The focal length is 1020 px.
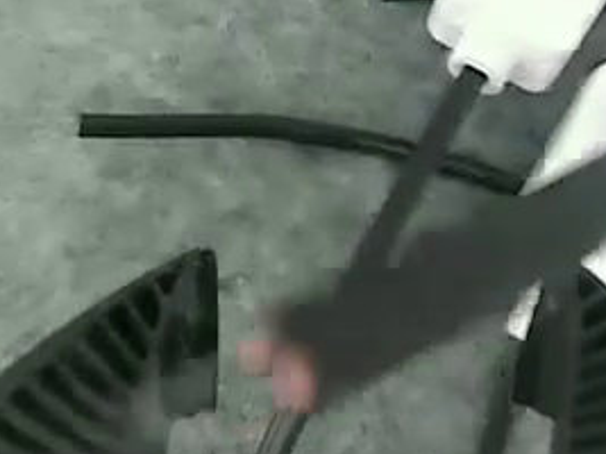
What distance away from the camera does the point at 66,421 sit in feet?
0.332

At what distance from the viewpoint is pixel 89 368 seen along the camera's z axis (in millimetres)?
110

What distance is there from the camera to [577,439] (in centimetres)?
9.8

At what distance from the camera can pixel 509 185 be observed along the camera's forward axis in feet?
0.704

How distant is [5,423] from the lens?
0.100 metres

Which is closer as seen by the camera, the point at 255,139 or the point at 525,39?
the point at 525,39

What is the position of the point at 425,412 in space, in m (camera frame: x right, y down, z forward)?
(0.025, 0.037, 0.211)

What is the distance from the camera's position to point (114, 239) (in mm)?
209

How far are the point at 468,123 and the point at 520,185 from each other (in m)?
0.017

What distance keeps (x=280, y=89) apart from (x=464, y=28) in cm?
4.2

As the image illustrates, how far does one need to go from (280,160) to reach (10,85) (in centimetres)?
5.8

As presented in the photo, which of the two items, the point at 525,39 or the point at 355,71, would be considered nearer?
the point at 525,39

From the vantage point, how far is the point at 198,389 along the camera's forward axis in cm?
12.3

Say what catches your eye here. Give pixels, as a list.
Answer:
- dark blurred bar [564, 221]

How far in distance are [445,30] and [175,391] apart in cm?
11.1

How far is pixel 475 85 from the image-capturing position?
0.195 metres

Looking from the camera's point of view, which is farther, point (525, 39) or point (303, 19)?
point (303, 19)

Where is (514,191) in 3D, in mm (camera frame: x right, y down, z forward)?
(44, -7, 215)
